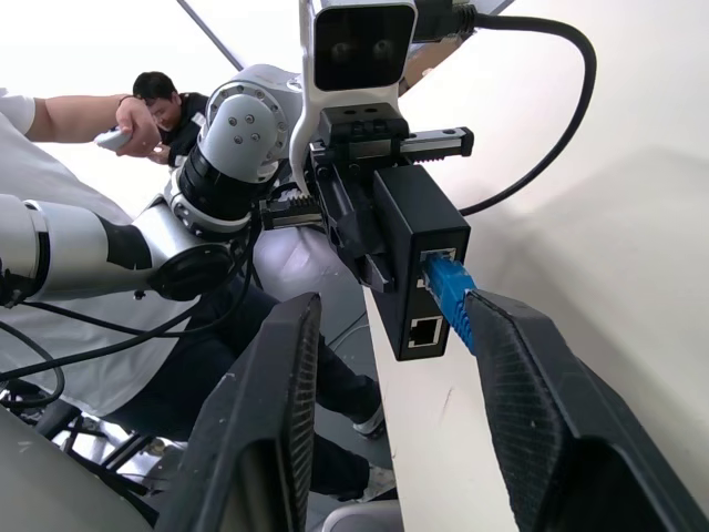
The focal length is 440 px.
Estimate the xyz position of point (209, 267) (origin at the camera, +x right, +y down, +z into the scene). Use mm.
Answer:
(-103, 1, 327)

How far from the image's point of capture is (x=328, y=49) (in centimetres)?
16.7

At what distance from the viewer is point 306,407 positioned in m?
0.070

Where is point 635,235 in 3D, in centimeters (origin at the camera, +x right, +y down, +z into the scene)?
(16.3, -1.7, 24.7)

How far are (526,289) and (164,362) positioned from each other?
2.068ft

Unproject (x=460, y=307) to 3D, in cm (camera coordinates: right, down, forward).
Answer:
(3.1, 1.1, 12.0)

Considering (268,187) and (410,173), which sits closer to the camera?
(410,173)

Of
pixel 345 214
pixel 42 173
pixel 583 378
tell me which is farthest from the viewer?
pixel 42 173

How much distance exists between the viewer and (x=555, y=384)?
0.206 feet

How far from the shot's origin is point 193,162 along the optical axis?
300 millimetres

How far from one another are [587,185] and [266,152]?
0.705 ft

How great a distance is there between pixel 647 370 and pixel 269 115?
23.8 centimetres

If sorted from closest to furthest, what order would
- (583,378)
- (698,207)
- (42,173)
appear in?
(583,378), (698,207), (42,173)

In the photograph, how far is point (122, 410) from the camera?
0.722 metres

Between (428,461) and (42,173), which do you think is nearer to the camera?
(428,461)

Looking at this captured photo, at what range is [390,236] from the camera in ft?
0.489

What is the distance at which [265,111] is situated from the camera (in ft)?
0.847

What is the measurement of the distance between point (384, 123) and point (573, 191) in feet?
0.602

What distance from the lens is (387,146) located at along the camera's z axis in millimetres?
181

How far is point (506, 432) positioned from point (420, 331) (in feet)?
0.276

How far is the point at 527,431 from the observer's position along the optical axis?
6.7 cm

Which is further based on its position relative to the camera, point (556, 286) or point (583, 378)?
point (556, 286)

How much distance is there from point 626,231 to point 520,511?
0.233 m
